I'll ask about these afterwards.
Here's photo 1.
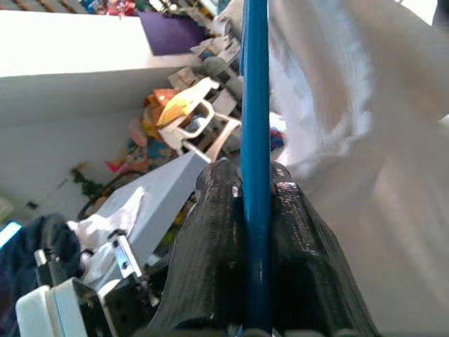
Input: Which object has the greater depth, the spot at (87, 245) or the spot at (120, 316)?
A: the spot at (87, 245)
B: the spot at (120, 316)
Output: A: the spot at (87, 245)
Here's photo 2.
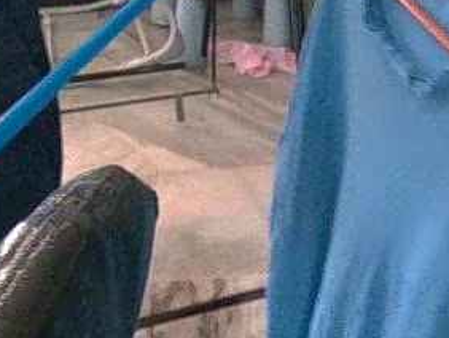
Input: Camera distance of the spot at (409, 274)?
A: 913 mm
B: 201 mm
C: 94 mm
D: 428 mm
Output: D: 428 mm
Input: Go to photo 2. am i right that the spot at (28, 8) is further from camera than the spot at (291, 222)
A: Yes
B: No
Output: B: No
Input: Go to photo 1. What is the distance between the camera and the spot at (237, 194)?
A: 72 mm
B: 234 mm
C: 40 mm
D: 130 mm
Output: A: 72 mm
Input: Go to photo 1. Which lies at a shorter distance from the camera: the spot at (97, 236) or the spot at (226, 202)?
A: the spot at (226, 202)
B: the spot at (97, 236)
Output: A: the spot at (226, 202)
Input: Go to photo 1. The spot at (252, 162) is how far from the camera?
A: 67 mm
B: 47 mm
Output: A: 67 mm
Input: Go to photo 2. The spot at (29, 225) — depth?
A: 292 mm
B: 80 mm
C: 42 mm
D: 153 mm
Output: B: 80 mm
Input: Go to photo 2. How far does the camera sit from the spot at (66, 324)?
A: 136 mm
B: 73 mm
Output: B: 73 mm
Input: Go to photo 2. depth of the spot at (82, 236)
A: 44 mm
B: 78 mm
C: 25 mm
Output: B: 78 mm
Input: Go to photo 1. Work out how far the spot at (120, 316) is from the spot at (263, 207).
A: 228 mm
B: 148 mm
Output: B: 148 mm
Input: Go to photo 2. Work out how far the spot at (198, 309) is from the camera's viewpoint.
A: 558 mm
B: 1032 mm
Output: B: 1032 mm
